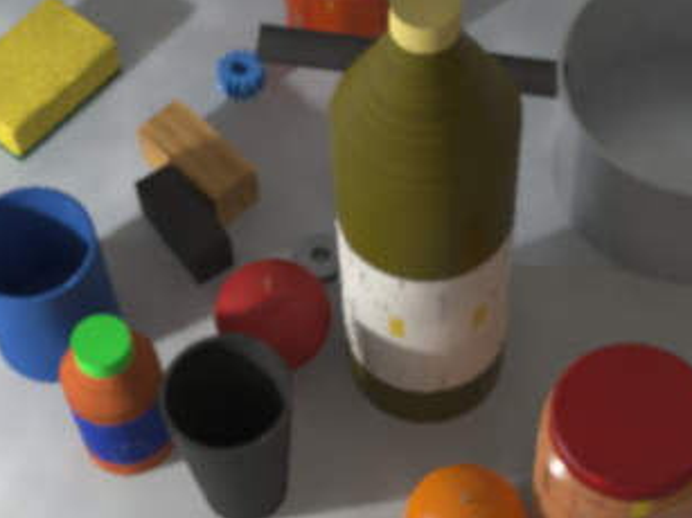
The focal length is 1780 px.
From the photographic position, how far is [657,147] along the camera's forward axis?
107.4cm

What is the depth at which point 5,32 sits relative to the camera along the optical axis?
3.770 feet

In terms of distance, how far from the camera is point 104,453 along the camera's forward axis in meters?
0.958

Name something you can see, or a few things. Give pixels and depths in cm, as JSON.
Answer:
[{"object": "bottle", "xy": [427, 208], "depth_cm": 80.1}, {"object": "gear", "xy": [240, 75], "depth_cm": 110.3}, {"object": "block", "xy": [185, 224], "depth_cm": 102.7}]

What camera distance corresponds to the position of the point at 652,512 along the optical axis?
2.783 ft

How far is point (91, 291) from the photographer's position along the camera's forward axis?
0.960 meters
